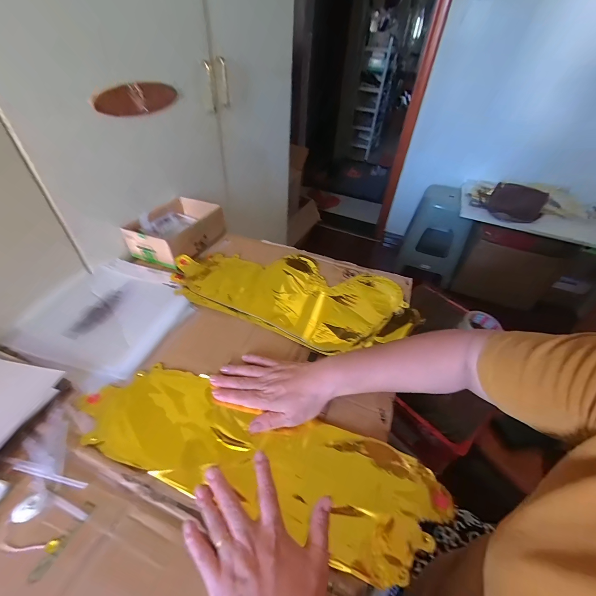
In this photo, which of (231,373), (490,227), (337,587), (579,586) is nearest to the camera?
(579,586)

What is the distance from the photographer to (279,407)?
359 mm

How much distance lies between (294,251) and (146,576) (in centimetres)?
56.8

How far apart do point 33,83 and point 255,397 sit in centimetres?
65.5

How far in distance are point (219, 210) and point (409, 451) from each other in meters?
0.773

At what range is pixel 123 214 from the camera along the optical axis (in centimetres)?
67.8

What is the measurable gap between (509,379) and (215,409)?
0.344m

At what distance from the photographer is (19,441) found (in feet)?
1.095

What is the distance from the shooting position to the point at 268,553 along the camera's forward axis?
0.253 meters

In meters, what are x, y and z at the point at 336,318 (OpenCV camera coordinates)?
(0.070, 0.038, 0.505)

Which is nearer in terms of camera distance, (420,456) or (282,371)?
(282,371)

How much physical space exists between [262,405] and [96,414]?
214mm

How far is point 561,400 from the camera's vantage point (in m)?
0.238

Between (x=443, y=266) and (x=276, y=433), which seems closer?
(x=276, y=433)

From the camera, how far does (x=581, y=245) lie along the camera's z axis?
159.4 cm

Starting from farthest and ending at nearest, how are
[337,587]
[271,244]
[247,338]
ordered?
1. [271,244]
2. [247,338]
3. [337,587]

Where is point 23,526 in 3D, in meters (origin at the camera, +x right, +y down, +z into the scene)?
(-0.274, 0.228, 0.279)

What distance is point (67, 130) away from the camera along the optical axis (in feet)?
1.759

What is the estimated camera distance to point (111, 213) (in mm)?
663

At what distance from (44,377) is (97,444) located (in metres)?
0.138

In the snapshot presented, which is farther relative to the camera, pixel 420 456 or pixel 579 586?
pixel 420 456

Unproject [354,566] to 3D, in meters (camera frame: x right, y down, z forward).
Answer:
(0.056, 0.266, 0.276)

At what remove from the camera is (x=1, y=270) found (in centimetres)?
54.0
